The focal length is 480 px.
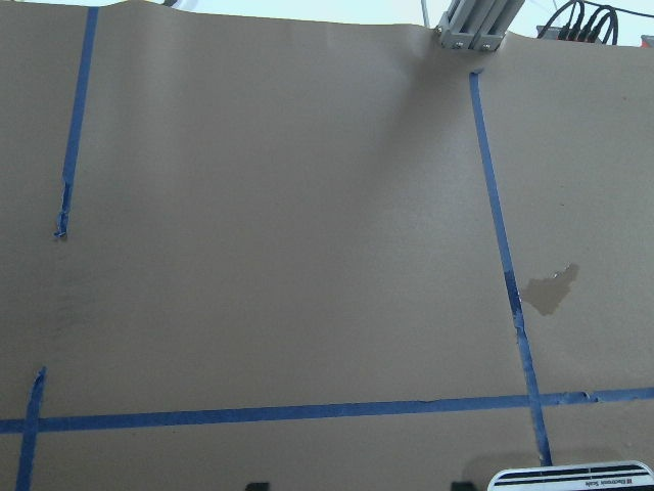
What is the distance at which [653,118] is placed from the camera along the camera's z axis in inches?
21.27

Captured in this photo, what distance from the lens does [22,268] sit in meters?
0.385

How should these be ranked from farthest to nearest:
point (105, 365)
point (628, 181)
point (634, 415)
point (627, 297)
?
point (628, 181), point (627, 297), point (634, 415), point (105, 365)

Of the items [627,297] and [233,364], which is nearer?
[233,364]

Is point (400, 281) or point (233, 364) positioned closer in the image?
point (233, 364)

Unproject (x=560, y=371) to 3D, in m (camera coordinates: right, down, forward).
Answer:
(0.207, 0.109, 0.421)

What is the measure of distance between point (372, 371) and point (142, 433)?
0.185 m

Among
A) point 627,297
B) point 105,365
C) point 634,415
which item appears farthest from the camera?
point 627,297

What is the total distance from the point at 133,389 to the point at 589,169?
19.17 inches

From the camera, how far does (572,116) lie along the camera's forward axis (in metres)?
0.523

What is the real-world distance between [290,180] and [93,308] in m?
0.201

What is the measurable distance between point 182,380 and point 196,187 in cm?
16.8

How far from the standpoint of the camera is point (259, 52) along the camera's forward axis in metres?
0.490

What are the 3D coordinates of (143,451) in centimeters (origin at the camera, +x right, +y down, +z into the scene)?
(-13.7, 15.1, 35.3)

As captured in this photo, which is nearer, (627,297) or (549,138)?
(627,297)

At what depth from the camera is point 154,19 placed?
0.486m

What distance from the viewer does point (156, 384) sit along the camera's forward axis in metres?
0.370

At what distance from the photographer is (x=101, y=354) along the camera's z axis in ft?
1.219

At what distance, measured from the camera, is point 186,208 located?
0.423 m

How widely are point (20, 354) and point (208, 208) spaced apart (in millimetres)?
185

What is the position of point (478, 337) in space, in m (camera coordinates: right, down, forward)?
(0.134, 0.079, 0.421)

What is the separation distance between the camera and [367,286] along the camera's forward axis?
422mm

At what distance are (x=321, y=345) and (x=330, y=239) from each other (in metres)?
0.095
